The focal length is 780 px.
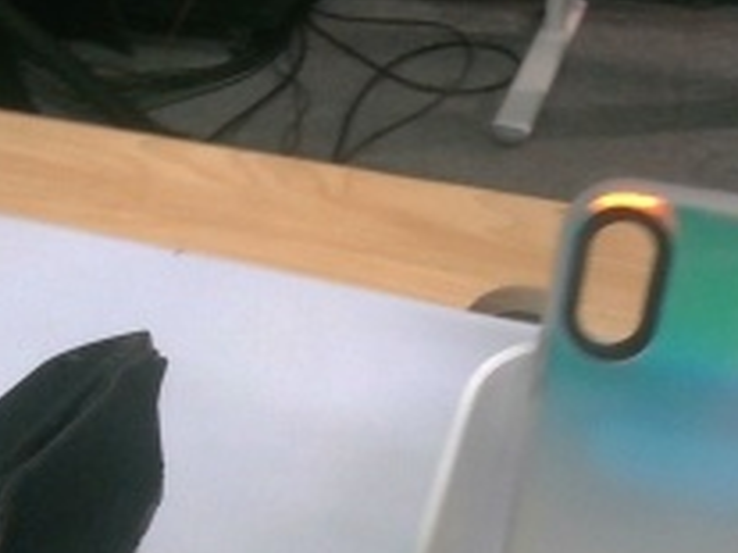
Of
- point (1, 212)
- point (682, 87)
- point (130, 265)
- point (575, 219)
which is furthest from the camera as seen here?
point (682, 87)

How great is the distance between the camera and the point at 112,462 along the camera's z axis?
8.0cm

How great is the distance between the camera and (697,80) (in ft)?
4.920

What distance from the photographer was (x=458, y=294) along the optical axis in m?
0.343

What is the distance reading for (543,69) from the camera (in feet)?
4.930

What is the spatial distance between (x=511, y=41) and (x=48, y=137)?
1.345m

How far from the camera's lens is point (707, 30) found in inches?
63.34

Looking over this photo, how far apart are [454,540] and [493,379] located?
0.123 ft

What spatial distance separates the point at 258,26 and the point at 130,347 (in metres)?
1.586

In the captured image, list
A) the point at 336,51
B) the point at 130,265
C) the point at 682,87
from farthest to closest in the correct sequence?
the point at 336,51 → the point at 682,87 → the point at 130,265

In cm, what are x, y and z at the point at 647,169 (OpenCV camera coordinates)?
(48.3, -18.4, 133.7)

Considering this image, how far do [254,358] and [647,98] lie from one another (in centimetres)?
135.3

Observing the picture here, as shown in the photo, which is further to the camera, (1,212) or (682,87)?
(682,87)

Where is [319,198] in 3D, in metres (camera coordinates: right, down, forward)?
(-0.025, -0.039, 0.397)

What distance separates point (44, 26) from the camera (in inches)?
57.04

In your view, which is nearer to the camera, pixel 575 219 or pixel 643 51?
pixel 575 219

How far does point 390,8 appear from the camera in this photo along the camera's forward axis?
69.45 inches

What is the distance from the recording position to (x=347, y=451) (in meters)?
0.270

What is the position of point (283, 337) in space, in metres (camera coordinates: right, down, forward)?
(-0.034, 0.025, 0.309)

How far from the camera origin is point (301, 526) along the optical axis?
25.1cm

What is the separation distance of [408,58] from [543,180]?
17.83 inches

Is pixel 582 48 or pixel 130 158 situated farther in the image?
pixel 582 48
